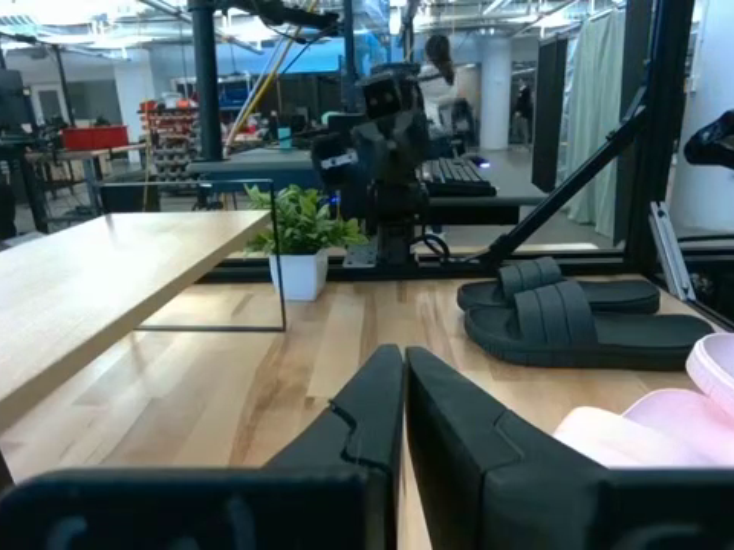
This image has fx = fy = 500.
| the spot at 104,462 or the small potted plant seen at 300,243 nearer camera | the spot at 104,462 |
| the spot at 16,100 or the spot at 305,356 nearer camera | the spot at 305,356 |
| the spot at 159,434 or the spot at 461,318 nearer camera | the spot at 159,434 |
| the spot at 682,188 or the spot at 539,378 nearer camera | the spot at 539,378 |
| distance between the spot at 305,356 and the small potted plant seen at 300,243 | 0.203 metres |
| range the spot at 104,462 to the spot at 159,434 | 0.048 metres |
